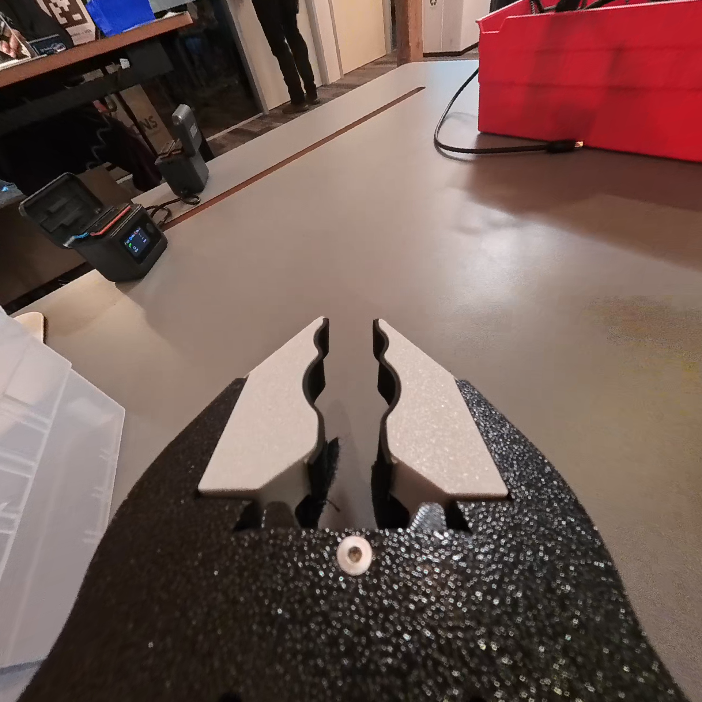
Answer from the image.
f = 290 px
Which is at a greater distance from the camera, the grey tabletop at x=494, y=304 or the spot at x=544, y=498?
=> The grey tabletop at x=494, y=304 is deeper.
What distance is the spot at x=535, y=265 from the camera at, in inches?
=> That's 8.9 inches.
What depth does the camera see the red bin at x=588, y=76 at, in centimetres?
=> Its depth is about 27.2 centimetres.
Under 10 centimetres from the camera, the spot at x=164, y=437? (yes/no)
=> no
